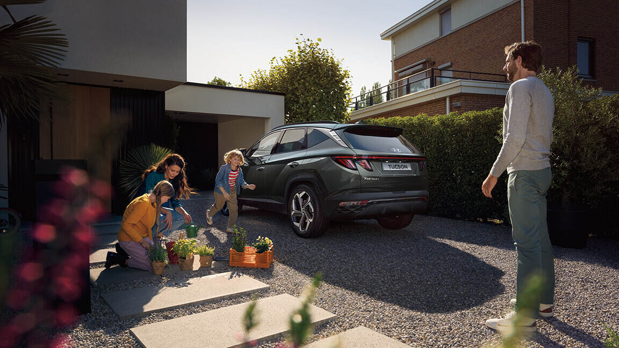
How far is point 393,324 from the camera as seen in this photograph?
3232mm

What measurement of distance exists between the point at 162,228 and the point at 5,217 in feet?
11.7

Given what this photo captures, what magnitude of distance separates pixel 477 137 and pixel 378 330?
5.77 m

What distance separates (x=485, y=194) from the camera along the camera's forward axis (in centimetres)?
329

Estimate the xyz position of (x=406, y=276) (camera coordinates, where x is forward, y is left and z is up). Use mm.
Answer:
(4480, -1047, -1110)

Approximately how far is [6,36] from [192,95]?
6.90m

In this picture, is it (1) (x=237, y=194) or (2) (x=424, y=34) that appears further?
(2) (x=424, y=34)

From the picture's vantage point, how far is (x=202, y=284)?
4133 mm

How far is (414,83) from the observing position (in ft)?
56.9

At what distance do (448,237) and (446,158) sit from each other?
2.44m

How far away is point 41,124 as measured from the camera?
8.56 metres

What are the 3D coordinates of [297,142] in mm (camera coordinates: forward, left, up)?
(6891, 201, 522)

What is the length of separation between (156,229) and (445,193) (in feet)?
19.4

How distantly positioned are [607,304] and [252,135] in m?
12.2

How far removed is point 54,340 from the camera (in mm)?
2834

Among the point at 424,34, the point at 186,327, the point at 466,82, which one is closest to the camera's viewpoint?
the point at 186,327

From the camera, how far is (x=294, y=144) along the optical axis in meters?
6.94

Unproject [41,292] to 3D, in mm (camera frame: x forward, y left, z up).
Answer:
(3311, 2140, -949)

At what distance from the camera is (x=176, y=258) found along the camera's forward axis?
490 cm

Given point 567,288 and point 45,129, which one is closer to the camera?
point 567,288

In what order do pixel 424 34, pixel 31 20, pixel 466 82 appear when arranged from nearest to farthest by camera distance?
1. pixel 31 20
2. pixel 466 82
3. pixel 424 34

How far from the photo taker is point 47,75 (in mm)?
5523

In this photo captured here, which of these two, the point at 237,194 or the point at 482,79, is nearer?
the point at 237,194
